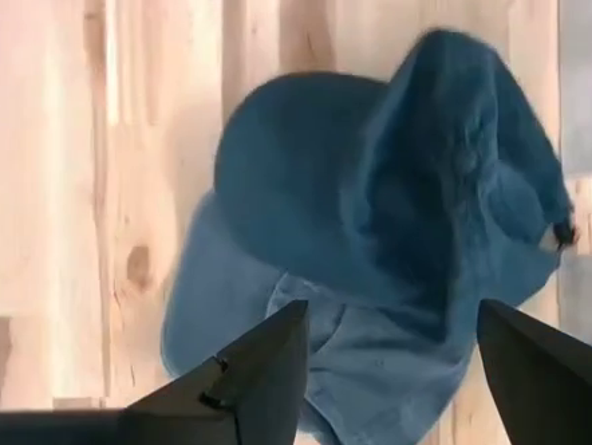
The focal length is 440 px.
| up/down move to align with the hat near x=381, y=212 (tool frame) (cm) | 2.7 down |
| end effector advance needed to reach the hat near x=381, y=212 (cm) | 17.9 |
